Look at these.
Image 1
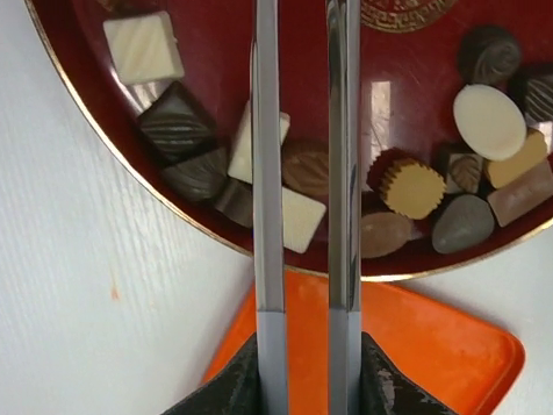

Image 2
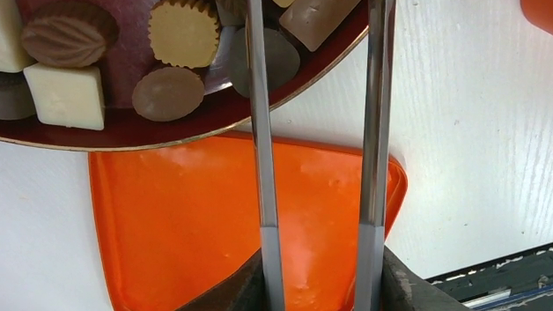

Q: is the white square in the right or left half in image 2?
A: Left.
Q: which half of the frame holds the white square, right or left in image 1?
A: Left.
